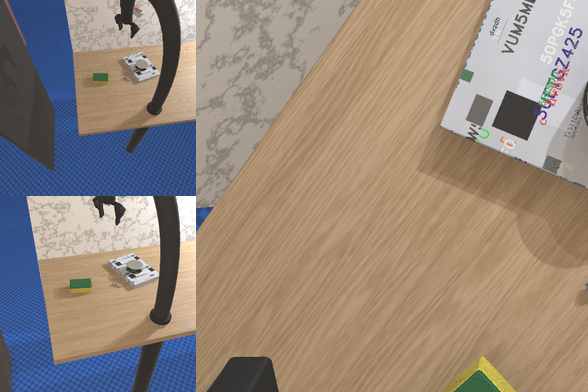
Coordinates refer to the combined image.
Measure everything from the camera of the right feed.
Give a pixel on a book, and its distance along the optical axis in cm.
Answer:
[559, 56], 34.6 cm

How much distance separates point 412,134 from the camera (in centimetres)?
40.6

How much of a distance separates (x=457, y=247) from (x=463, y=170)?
6.8 cm

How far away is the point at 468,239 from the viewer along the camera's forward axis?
0.395m

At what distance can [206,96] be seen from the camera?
68.3 cm

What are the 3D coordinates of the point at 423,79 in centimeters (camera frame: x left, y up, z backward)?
(-2.8, 10.3, -40.2)

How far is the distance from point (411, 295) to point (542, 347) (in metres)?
0.124

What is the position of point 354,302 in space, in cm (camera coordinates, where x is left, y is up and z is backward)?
(3.3, -9.8, -42.7)

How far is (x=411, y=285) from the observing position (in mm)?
411

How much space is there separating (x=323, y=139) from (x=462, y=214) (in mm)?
144

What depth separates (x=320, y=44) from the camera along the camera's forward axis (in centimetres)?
81.3

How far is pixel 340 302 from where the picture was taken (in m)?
0.430

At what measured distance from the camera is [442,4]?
39.5 centimetres

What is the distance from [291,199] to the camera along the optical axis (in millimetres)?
440
